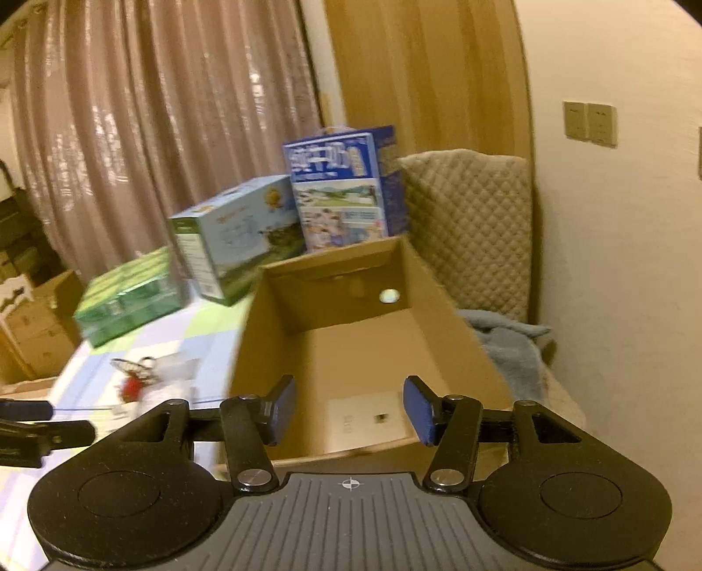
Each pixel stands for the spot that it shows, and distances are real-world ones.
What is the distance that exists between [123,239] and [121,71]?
924 millimetres

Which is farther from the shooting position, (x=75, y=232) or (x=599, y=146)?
(x=75, y=232)

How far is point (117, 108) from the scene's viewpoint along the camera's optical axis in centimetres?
109.9

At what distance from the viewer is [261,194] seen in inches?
25.70

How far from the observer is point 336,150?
57.4 cm

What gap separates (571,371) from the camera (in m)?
0.764

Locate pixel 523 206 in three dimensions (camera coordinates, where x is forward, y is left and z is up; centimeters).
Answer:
(71.8, -42.9, 24.5)

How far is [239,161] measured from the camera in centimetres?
136.4

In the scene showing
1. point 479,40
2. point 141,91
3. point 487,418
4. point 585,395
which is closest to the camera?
point 487,418

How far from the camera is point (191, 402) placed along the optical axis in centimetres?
42.3

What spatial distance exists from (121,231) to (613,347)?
82.97 inches

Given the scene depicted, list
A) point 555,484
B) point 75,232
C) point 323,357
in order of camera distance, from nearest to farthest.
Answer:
1. point 555,484
2. point 323,357
3. point 75,232

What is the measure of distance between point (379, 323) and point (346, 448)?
22.6 centimetres

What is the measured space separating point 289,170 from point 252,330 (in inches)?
17.14

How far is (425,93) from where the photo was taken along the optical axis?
2.065 feet

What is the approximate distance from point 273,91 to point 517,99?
1.064 meters

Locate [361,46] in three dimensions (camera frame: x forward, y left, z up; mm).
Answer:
(558, -21, 565)

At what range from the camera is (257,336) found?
37.2 cm

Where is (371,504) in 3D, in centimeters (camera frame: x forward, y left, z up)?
(5.1, -0.3, -3.6)

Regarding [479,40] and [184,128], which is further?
[184,128]

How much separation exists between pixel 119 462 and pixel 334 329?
0.463 metres

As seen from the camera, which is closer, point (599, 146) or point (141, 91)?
point (599, 146)

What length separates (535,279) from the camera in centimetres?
88.9
